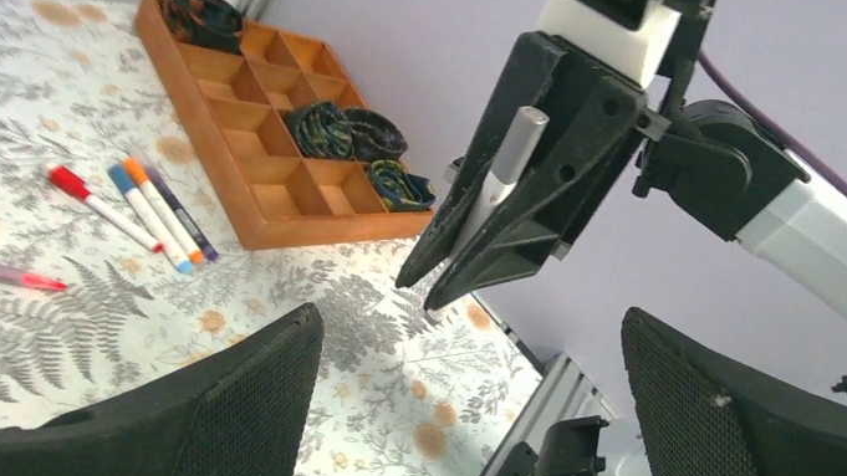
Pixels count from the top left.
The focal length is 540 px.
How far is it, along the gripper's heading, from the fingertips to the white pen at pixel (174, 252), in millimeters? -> Looks like 223 mm.
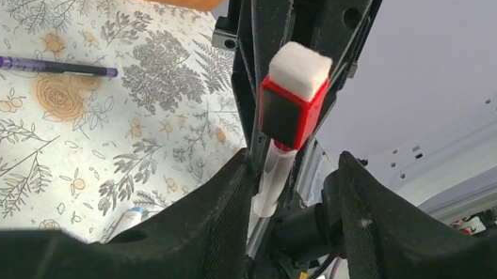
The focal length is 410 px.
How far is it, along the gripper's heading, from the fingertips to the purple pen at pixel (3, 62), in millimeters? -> Looks like 134 mm.
